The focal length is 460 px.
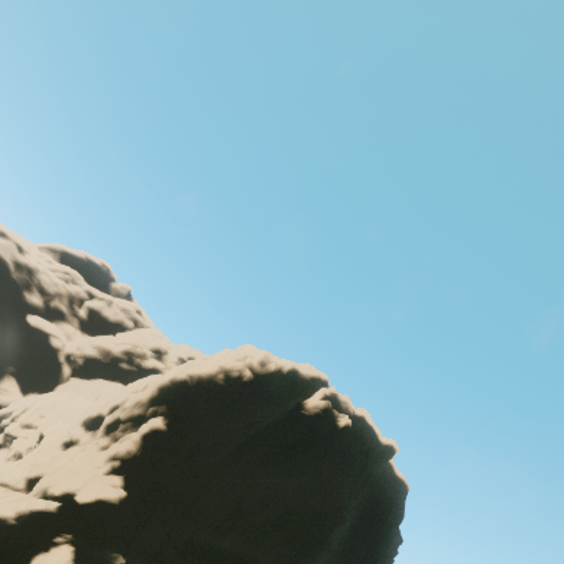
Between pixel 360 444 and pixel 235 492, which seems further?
pixel 360 444

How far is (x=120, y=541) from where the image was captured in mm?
29006

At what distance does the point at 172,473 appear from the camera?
3312 centimetres

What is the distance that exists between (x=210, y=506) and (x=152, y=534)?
5.36 meters

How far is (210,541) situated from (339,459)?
504 inches

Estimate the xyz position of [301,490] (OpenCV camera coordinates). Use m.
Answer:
(1.54, 17.56, 36.20)

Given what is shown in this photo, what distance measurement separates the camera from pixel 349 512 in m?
38.4

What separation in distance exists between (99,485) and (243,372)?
14.0m

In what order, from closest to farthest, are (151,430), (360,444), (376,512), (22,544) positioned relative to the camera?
(22,544), (151,430), (360,444), (376,512)

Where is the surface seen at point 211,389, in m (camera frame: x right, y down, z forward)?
(-5.82, 9.22, 36.67)

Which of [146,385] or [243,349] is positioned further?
[243,349]

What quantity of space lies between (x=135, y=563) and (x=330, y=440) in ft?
56.3

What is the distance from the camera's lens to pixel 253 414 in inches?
1496

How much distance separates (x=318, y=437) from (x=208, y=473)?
9.18m

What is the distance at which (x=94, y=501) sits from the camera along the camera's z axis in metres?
28.0

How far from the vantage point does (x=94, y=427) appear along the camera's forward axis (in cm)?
3777

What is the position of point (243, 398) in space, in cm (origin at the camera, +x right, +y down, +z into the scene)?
(-327, 1007, 3725)

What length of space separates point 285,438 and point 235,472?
191 inches

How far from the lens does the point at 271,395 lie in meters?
38.5

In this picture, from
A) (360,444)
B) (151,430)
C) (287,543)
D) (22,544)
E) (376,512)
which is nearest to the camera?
(22,544)

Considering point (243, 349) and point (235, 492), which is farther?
point (243, 349)

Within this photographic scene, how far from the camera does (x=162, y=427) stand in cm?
3329

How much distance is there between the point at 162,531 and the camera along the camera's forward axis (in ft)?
105
